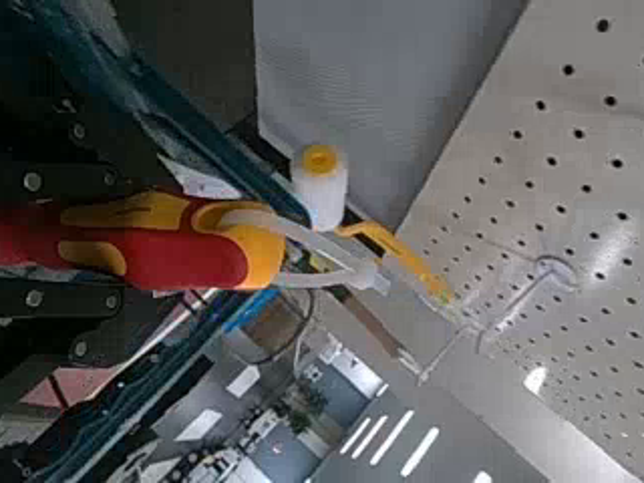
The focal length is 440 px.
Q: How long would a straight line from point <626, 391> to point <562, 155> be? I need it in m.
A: 0.260
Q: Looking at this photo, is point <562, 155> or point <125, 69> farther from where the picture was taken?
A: point <562, 155>
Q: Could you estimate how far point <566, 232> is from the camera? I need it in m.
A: 0.310
